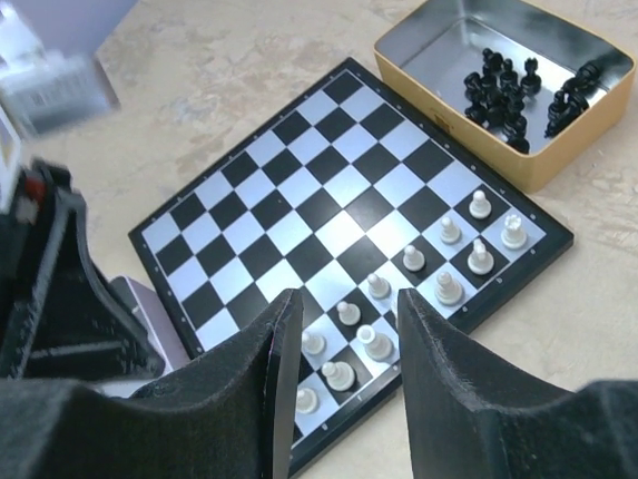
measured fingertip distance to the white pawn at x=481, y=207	235 mm
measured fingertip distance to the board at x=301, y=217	270 mm
